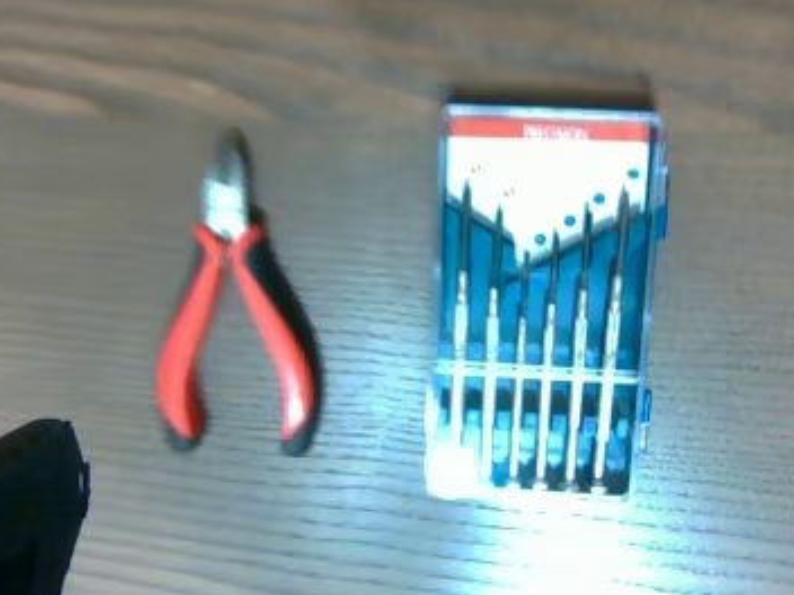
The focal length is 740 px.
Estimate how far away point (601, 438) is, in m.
0.24
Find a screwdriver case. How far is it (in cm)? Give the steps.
Position in the image: (556, 170)
Edge pixels: (536, 493), (557, 108)
Apparent span = √((557 − 536)² + (493 − 108)²) = 386 px
Actual span ≈ 12.9 cm
Distance = focal length × actual span / apparent span = 740 × 12.9 / 386 = 24.7 cm
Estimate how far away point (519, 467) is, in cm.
24.8
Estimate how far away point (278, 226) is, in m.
0.25
